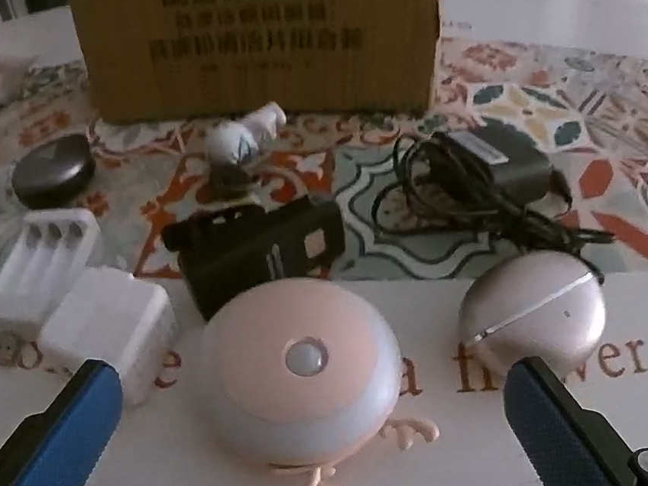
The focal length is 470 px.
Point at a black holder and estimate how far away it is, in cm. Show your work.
Location: (260, 255)
Edge pixels: (181, 275), (338, 205)
Size in the image = sqrt((338 - 181)^2 + (275 - 205)^2) = 172 px
Physical size ≈ 7.0 cm
Depth = focal length * physical size / size in the image = 470 * 7.0 / 172 = 19.1 cm
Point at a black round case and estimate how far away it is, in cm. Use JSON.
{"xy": [53, 169], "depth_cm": 24.1}
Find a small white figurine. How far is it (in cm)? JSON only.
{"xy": [238, 142], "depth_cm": 25.3}
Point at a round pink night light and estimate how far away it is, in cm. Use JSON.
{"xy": [299, 376], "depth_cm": 13.5}
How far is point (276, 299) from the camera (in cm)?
15.7
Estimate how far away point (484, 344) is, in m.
0.15
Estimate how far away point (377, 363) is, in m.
0.14
